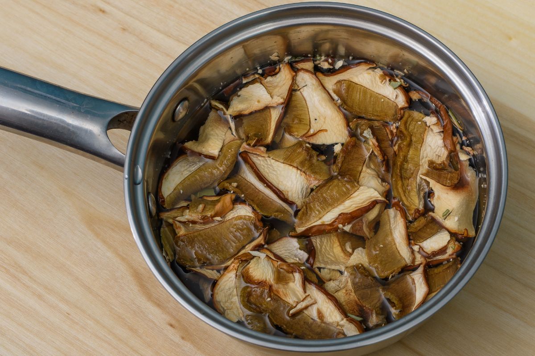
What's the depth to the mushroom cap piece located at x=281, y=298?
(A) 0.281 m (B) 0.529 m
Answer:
(A)
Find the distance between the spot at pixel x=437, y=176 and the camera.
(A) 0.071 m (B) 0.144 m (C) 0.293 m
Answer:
(C)
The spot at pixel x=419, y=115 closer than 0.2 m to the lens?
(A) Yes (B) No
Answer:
(B)
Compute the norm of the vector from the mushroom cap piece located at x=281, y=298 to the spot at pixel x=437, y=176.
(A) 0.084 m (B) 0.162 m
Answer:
(A)
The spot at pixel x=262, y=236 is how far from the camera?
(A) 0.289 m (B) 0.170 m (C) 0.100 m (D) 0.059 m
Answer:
(A)
